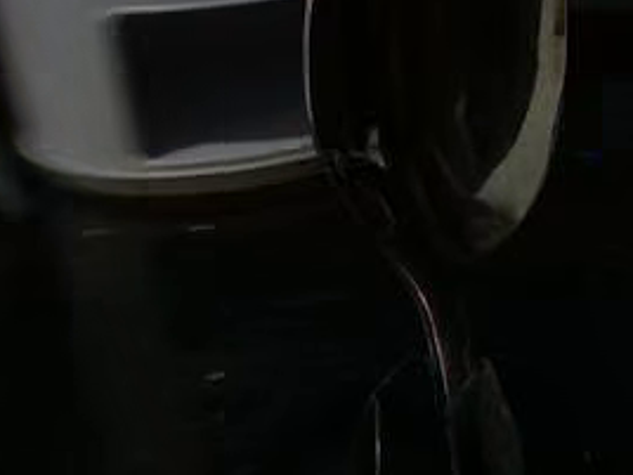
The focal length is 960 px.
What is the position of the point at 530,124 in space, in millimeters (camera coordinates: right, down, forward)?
(28, -15, 124)

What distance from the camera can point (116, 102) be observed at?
0.472 metres

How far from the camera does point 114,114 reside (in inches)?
18.67

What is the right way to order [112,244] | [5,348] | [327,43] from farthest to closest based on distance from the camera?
[112,244]
[5,348]
[327,43]

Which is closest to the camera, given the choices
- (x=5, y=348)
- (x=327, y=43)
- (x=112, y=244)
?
(x=327, y=43)

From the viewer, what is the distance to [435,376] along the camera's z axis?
9.5 centimetres

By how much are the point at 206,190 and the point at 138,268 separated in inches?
3.20

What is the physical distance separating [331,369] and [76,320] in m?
0.110

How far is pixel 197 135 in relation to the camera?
1.633 feet

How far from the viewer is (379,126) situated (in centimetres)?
11.0

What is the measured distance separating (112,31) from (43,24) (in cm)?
3.6

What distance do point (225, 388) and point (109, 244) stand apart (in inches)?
5.37

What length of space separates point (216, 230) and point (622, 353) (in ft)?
0.651

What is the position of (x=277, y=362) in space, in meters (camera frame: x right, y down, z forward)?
(-0.013, 0.043, 0.338)

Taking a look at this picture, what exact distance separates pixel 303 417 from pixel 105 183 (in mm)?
223

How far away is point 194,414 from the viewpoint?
31.4 cm

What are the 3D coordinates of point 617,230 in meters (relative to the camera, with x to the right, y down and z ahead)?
(0.130, -0.004, 0.408)

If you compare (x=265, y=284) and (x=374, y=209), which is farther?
(x=265, y=284)

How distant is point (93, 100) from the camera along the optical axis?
0.474 metres

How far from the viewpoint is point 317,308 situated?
1.215ft

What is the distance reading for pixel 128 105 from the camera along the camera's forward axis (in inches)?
18.69

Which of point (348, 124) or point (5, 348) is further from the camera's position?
point (5, 348)
